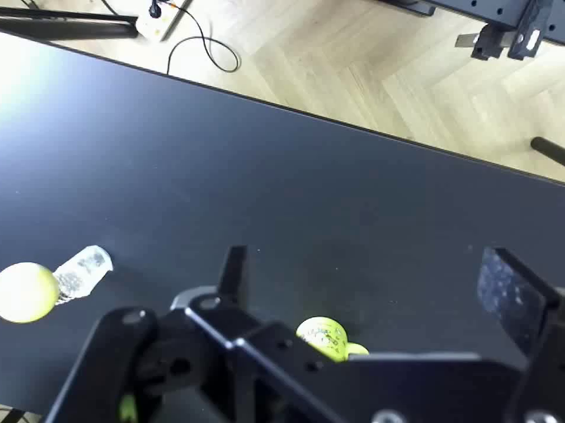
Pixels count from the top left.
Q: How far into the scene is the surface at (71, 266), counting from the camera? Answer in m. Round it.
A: 0.61 m
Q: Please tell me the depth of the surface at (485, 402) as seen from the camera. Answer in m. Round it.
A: 0.08 m
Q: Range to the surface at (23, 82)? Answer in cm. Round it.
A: 59 cm
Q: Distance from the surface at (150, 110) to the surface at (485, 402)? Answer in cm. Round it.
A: 57 cm
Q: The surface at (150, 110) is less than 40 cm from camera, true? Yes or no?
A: no
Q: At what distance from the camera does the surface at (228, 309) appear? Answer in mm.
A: 112 mm
